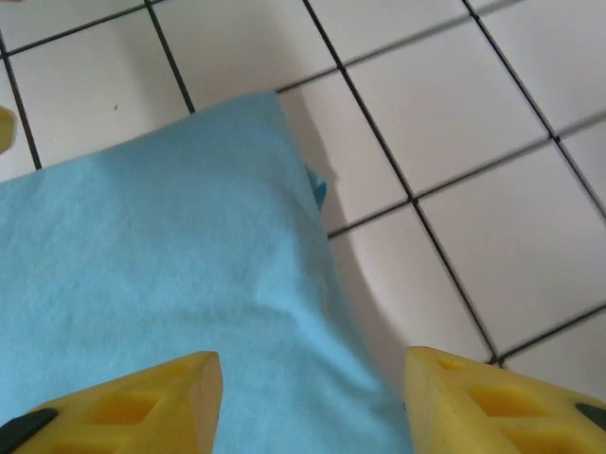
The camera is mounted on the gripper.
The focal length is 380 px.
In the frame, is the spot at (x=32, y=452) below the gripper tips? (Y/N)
Y.
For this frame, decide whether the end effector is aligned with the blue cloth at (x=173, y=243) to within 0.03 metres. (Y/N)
N.
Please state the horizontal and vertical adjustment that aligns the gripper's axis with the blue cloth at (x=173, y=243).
Move 0.071 metres to the left and 0.022 metres down.
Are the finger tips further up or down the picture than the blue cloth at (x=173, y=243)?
The finger tips are further down in the picture.
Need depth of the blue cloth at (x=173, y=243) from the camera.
0.198 metres, roughly.
